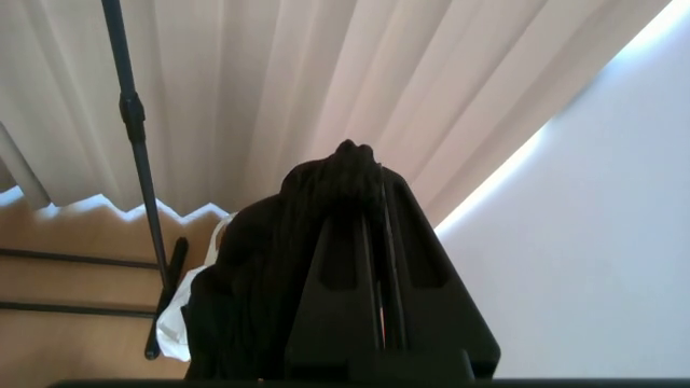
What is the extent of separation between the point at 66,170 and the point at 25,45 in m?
0.44

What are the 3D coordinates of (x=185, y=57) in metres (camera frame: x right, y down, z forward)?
(-0.362, -0.313, 0.798)

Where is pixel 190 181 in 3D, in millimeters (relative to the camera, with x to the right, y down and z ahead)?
(-512, -42, 1163)

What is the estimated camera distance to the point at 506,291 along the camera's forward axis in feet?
3.43

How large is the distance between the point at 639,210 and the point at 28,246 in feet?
5.54

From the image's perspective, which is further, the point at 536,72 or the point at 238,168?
the point at 238,168

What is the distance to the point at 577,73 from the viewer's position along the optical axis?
2.744 feet

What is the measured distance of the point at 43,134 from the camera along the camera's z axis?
3.150 feet

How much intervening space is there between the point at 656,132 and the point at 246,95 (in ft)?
3.00

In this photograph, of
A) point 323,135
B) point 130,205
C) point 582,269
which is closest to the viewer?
point 582,269

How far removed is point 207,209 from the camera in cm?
138.2

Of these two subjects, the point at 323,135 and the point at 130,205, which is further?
the point at 130,205

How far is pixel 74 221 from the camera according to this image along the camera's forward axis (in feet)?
3.98

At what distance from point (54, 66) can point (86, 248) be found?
62.9cm

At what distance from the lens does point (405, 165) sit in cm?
113.4

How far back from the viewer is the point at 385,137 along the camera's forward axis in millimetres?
1029

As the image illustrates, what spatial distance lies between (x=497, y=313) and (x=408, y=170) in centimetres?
51.7

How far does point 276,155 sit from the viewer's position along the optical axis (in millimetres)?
1111

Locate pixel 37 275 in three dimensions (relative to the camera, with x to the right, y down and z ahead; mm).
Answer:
(-960, 254, 1083)

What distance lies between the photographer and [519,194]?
3.448 feet

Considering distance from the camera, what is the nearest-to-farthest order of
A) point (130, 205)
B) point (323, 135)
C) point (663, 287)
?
1. point (663, 287)
2. point (323, 135)
3. point (130, 205)

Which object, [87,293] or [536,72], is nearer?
[536,72]

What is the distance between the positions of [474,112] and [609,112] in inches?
11.79
